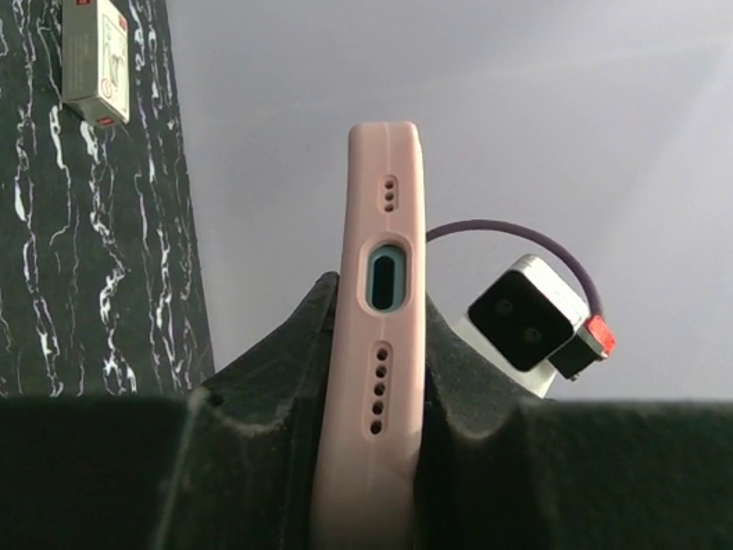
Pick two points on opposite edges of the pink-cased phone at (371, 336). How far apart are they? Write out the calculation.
Physical span ≈ 1.3 cm
Edges: (334, 333), (424, 342)
Span in the image = sqrt((424 - 334)^2 + (342 - 333)^2) = 90 px
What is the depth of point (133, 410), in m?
0.033
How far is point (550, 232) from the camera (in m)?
0.768
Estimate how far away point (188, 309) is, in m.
0.691
